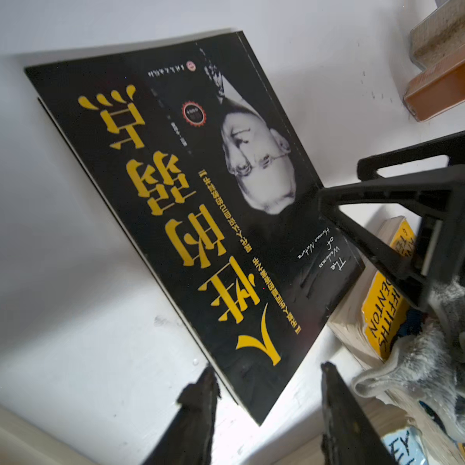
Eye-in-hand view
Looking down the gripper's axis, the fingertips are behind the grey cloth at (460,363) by 76mm.
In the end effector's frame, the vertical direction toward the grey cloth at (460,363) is down.
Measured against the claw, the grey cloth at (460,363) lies right.
